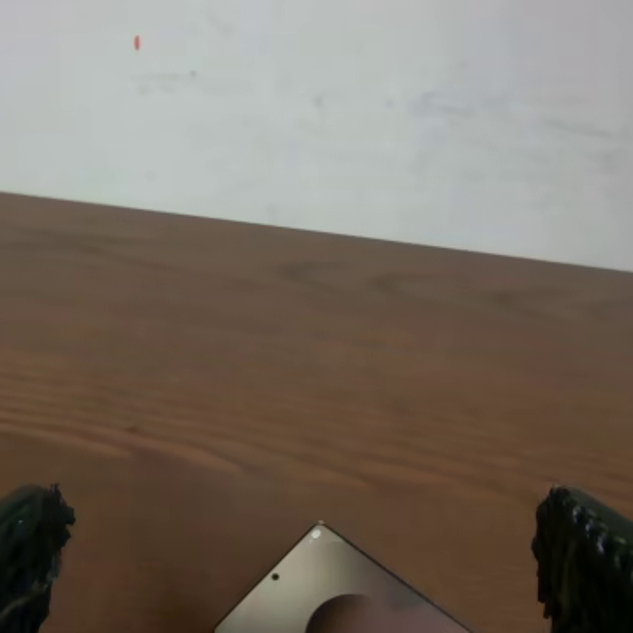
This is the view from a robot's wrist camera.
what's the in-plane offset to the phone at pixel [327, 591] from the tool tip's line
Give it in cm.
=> 1.1 cm to the right, then 15.2 cm down
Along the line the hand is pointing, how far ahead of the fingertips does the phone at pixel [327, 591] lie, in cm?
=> 10.5 cm
